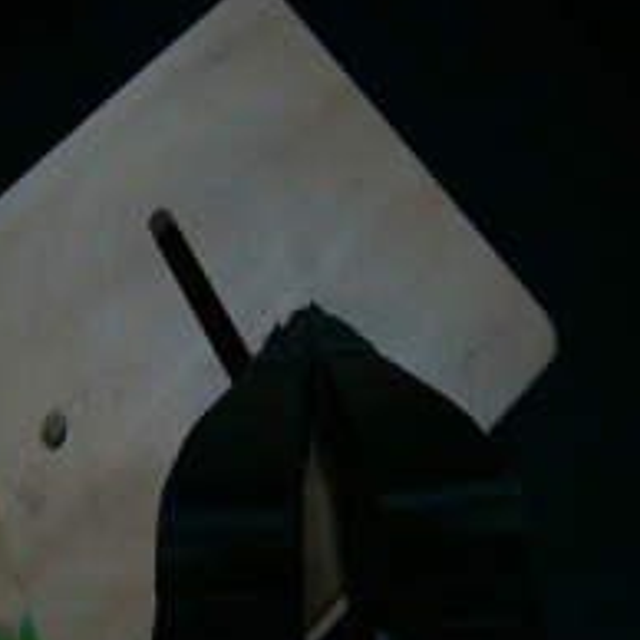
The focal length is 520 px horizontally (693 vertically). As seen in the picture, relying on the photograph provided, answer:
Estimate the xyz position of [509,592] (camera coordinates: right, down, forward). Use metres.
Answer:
(0.026, 0.028, 0.074)

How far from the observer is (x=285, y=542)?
0.235 ft

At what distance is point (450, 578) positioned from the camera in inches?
2.91

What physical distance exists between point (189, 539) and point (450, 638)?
0.117 feet

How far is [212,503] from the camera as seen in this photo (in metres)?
0.07

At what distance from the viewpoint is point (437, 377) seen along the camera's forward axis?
14.3 cm

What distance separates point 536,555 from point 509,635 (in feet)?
0.72

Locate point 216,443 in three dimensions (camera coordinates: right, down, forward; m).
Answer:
(-0.017, 0.015, 0.084)

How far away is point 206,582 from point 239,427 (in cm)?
2.2

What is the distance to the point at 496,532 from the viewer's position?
0.07 metres

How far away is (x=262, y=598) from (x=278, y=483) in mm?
12

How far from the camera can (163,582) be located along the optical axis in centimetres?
7.1

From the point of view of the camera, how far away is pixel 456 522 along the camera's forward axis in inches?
2.90

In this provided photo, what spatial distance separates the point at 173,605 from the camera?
0.07m

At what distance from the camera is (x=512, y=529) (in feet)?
0.24

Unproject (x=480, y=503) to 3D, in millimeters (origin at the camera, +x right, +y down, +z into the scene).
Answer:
(22, 19, 75)
